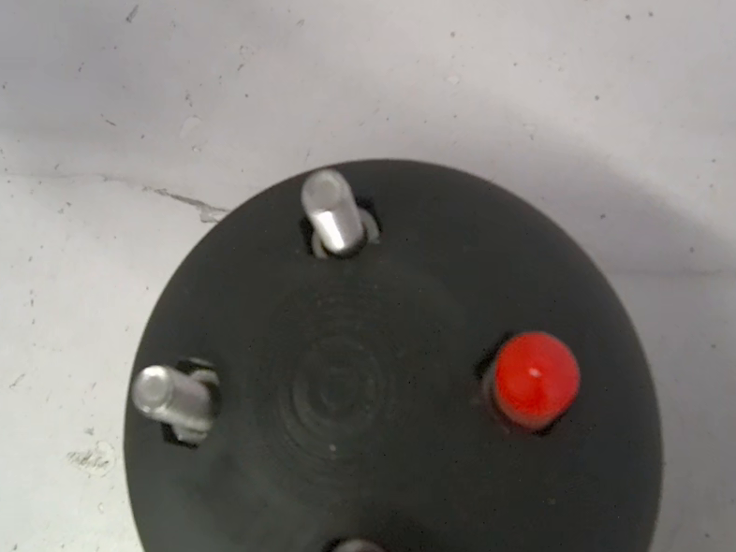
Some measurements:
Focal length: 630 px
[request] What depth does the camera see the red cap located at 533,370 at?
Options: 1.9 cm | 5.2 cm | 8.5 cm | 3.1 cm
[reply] 8.5 cm
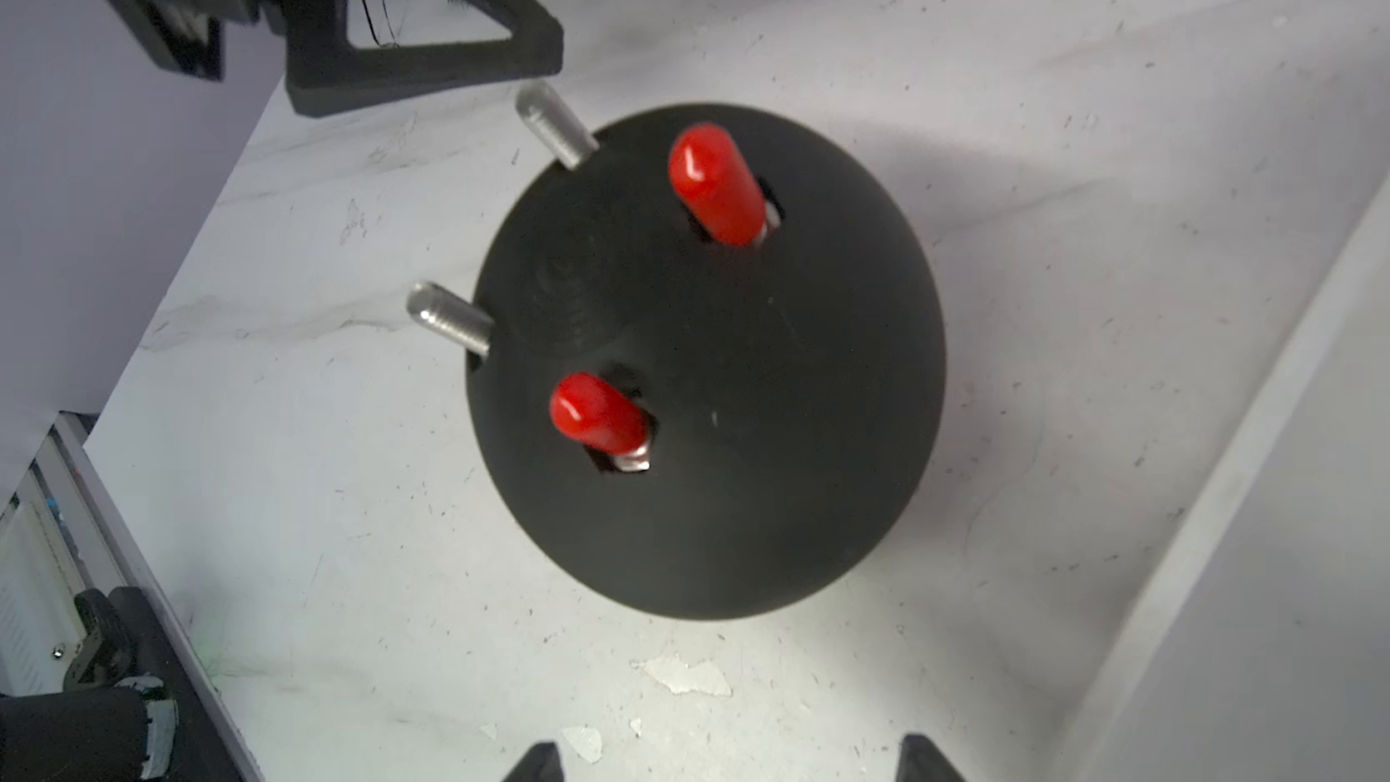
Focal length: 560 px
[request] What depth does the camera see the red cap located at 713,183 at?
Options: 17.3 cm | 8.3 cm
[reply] 8.3 cm
